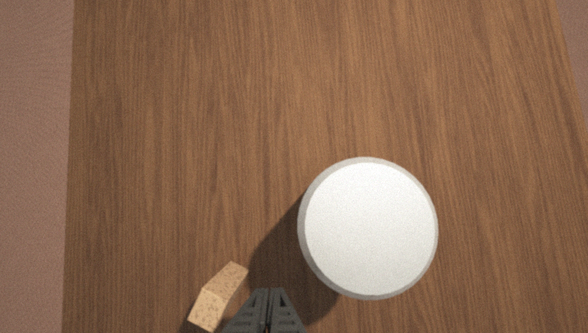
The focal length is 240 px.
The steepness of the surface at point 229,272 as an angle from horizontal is 90°.
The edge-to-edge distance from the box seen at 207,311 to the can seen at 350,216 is 6.2 cm.
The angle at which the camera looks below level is 83°.
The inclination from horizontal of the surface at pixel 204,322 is 0°.
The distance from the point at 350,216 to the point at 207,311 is 11.6 cm.
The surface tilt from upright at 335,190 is 90°.
